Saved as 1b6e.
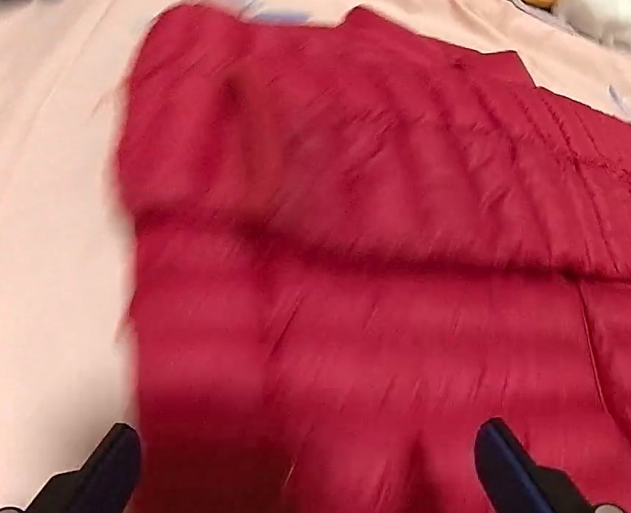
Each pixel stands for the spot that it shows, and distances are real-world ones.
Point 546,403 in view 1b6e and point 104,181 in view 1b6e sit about 22.0 cm from each other.
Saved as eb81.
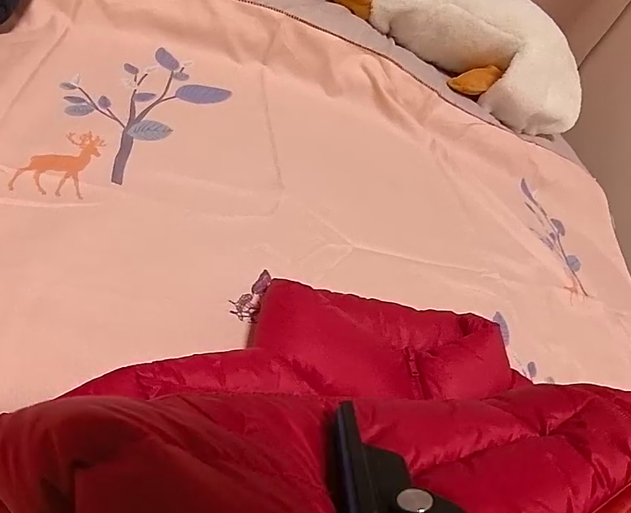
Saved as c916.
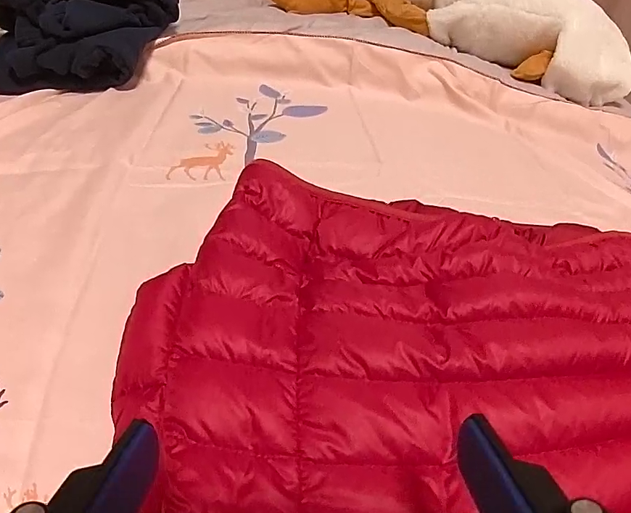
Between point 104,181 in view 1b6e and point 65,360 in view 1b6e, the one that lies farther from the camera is point 104,181 in view 1b6e.
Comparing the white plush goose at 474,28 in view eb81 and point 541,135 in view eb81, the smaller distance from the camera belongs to the white plush goose at 474,28 in view eb81.
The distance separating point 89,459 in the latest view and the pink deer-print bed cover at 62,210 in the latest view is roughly 23.2 cm.
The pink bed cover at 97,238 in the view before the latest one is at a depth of 25.7 cm.
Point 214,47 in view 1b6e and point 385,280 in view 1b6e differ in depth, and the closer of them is point 385,280 in view 1b6e.
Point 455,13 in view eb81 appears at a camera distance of 63.9 cm.
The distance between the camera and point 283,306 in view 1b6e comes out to 15.1 cm.
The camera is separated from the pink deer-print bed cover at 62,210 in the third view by 34.0 cm.
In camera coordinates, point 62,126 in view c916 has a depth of 45.4 cm.
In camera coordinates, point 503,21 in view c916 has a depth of 69.9 cm.
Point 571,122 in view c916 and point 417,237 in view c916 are 61.8 cm apart.
